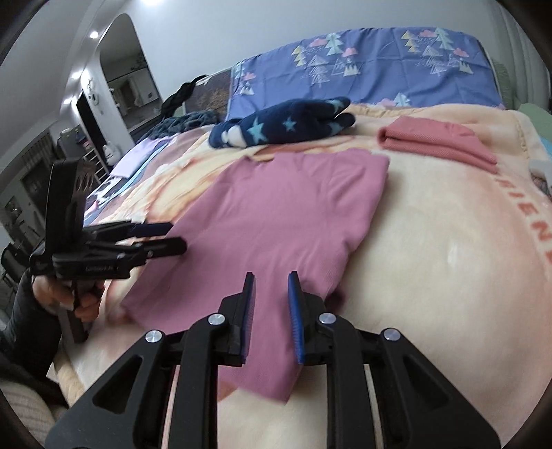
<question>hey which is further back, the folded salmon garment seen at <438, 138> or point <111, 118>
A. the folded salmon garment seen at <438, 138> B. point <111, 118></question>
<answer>B</answer>
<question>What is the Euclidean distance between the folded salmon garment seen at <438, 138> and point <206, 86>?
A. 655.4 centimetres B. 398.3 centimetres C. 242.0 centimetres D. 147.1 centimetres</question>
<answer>D</answer>
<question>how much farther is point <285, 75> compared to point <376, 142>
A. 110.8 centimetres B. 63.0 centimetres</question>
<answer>B</answer>
